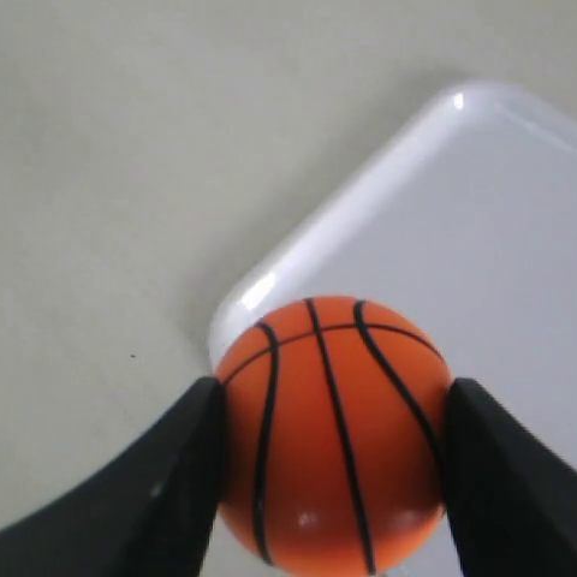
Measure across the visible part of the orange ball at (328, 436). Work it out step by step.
True span ≈ 3.9 cm
Endpoints: (228, 436), (441, 436)
Span in the image = 441 - 228 = 213 px
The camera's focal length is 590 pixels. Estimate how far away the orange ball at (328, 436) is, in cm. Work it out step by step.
Depth = focal length × true span / span in the image = 590 × 3.9 / 213 = 10.8 cm
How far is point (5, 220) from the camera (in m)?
0.30
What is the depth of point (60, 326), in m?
0.27
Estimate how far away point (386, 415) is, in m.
0.11
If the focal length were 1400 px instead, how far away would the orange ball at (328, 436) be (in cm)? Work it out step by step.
Depth = focal length × true span / span in the image = 1400 × 3.9 / 213 = 25.6 cm
